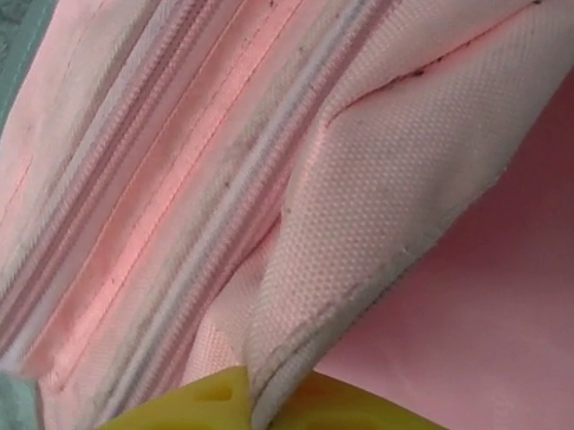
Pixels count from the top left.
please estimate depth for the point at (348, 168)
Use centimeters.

About 7.7 centimeters

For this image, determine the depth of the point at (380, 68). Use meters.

About 0.081 meters

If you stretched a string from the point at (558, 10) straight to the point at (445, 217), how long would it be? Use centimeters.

About 3.8 centimeters

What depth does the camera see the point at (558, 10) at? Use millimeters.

About 85 millimeters

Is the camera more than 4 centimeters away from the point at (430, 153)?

Yes

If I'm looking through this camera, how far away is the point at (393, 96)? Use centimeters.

About 8.1 centimeters

